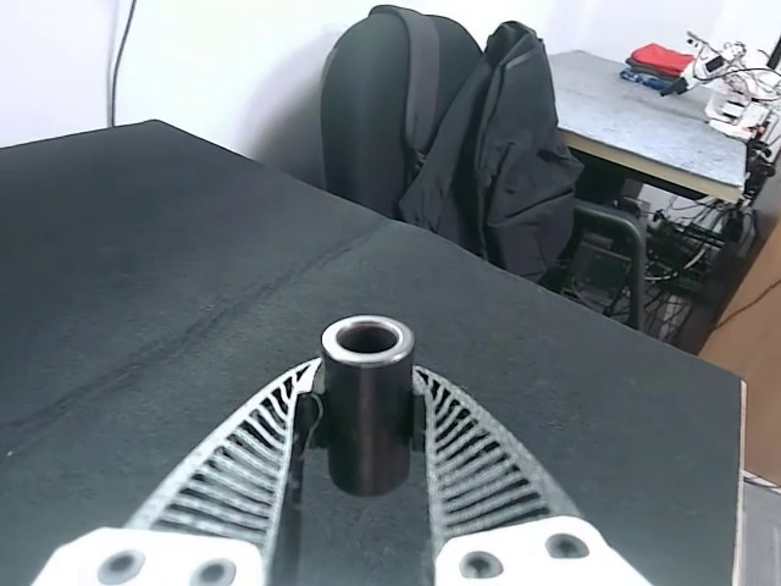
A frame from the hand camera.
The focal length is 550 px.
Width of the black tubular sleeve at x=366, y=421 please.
20 mm
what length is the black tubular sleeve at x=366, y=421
42 mm
